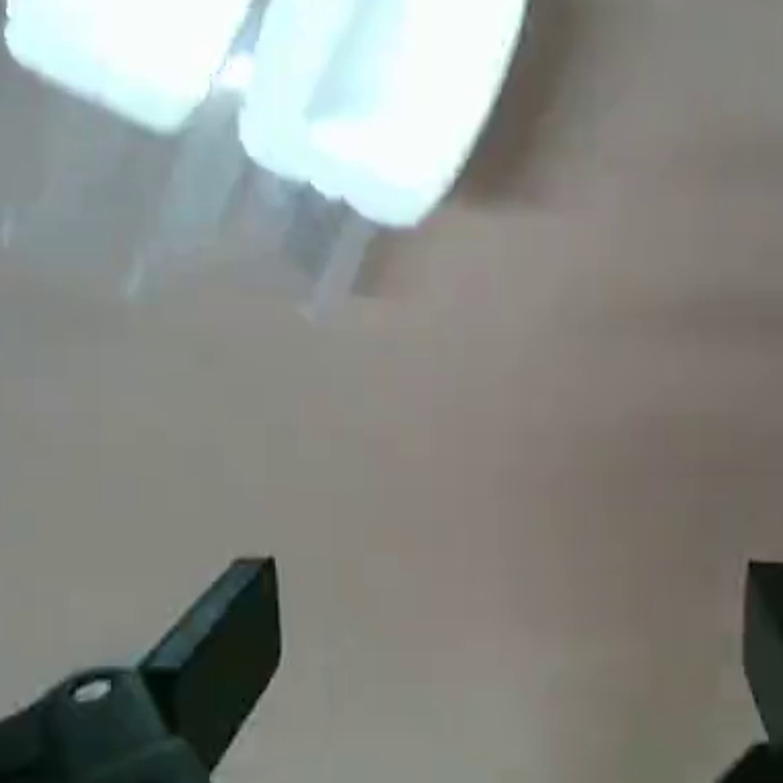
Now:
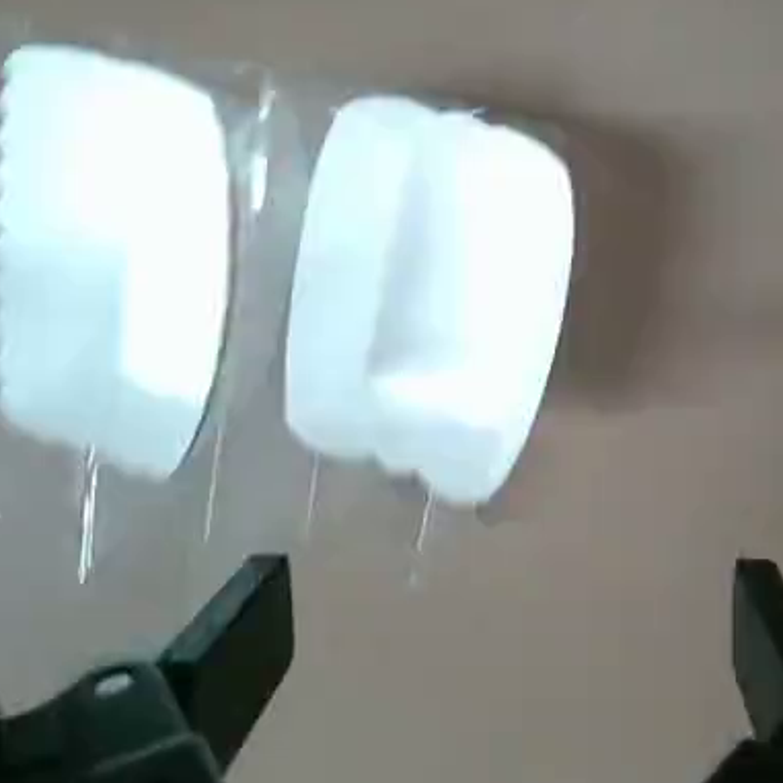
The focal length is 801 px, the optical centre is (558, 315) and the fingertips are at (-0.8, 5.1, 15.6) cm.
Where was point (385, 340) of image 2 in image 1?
[326, 87]
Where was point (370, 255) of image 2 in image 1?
[336, 6]
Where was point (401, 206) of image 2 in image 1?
out of view
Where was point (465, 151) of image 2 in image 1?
out of view
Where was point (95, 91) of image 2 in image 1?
out of view
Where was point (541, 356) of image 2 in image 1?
[467, 127]
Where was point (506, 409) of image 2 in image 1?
[424, 169]
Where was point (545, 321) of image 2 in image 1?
[478, 93]
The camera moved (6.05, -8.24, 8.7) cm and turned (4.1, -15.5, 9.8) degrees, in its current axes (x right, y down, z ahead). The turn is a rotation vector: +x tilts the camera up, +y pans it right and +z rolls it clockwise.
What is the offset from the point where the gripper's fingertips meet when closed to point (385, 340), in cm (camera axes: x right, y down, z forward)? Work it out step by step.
Match in image 1: (326, 87)
Lens distortion: small
Corrected for the turn = (326, 87) rotated by (-4.1, 15.5, -9.8) degrees = (522, 179)
Disparity in y = 179 - 340 = -161 px
Pixels from centre = 179 - 315 = -136 px
Depth = (focal length * move down - pixels from centre * move ahead) / disparity = (801 * (-8.24) - (-136) * 8.7) / (-161) = (-6600.24 - (-1183.2)) / (-161) = -5417.04 / (-161) = 33.6 cm
Right of the camera = (x - centre x) * depth / focal length = (385 - 558) * 33.6 / 801 = -7.3 cm
Down from the camera = (y - centre y) * depth / focal length = (340 - 315) * 33.6 / 801 = 1.0 cm
Offset = (right, down, depth) - fingertips = (-7.3, 1.0, 33.6) - (-0.8, 5.1, 15.6) = (-6.5, -4.1, 18.0) cm
Between the fingers? no
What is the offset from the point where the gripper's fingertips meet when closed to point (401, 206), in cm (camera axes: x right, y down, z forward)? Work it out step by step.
Match in image 1: out of view, so can't triangulate
Depth by eye: about 32.4 cm
Right of the camera = (x - centre x) * depth / focal length = (401 - 558) * 32.4 / 801 = -6.4 cm
Down from the camera = (y - centre y) * depth / focal length = (206 - 315) * 32.4 / 801 = -4.4 cm
Offset = (right, down, depth) - fingertips = (-6.4, -4.4, 32.4) - (-0.8, 5.1, 15.6) = (-5.6, -9.5, 16.8) cm
Between the fingers? no
